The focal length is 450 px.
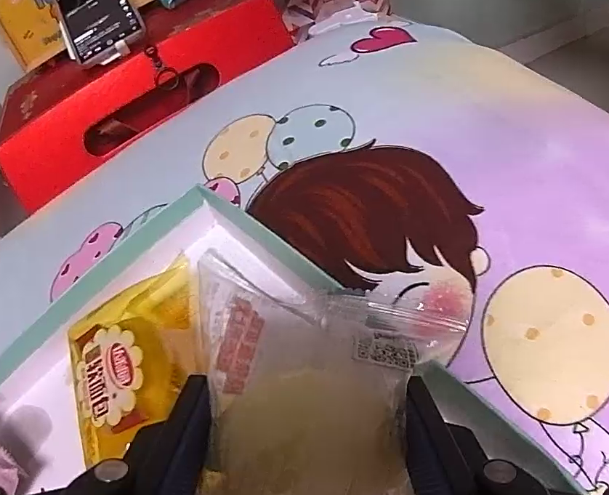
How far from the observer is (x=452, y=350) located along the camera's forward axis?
0.16 meters

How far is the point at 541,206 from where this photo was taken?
0.633 ft

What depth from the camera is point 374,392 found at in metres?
0.10

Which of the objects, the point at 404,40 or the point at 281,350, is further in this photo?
the point at 404,40

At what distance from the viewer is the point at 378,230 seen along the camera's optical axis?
0.687 ft

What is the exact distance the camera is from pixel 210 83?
43.2 cm

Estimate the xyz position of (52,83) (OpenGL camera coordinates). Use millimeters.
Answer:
(-291, 193, -435)

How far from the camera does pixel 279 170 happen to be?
0.848 feet

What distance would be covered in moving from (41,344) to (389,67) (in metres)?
0.29

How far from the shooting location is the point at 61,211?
0.33 m

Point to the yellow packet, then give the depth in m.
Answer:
(125,373), 0.148 m

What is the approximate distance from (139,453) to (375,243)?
0.15 m

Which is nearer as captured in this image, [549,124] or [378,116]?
[549,124]

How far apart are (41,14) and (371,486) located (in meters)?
0.60

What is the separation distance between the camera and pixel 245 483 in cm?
9.3

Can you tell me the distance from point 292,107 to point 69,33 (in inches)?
11.35

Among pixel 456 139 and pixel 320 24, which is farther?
pixel 320 24

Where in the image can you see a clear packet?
[300, 409]

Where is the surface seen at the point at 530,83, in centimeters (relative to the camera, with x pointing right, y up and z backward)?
(14.9, 11.0, -25.6)
